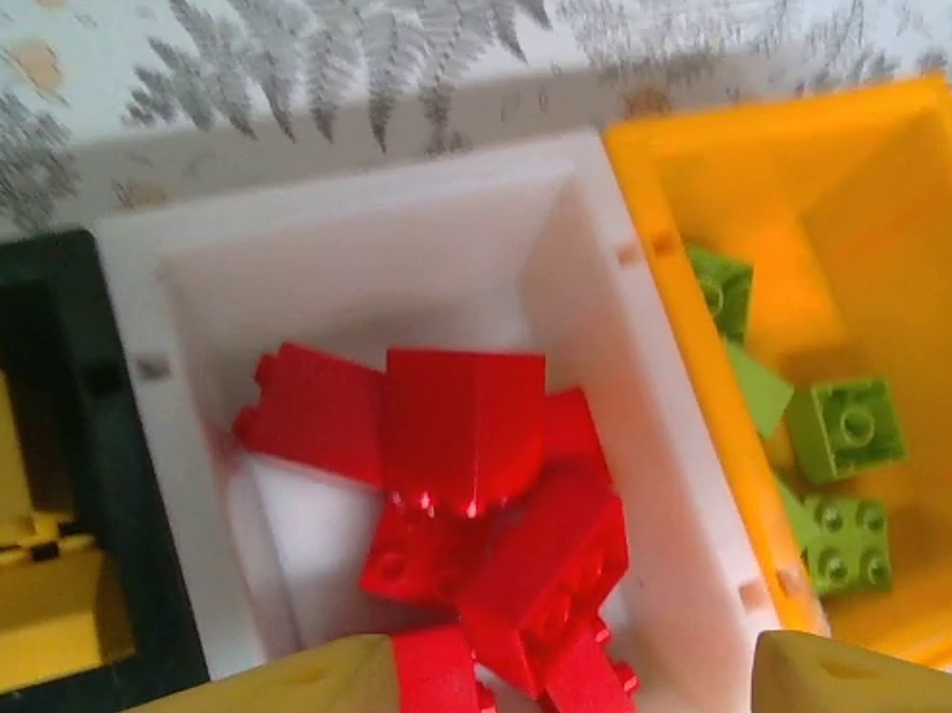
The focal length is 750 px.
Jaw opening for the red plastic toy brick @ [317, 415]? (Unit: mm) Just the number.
33
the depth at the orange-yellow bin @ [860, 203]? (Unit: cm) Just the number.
26.5
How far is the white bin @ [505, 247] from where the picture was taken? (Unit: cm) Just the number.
22.2
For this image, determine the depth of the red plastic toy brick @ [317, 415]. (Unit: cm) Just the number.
20.4
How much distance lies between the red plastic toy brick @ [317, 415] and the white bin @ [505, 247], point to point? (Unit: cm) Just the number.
7.2
